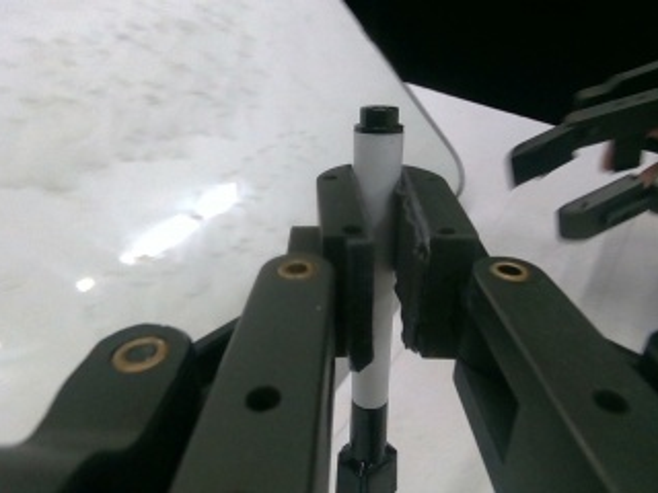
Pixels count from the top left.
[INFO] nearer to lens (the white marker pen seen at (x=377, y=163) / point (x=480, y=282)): Point (x=480, y=282).
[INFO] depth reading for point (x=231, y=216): 239 mm.
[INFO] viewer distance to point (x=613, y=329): 288 mm.
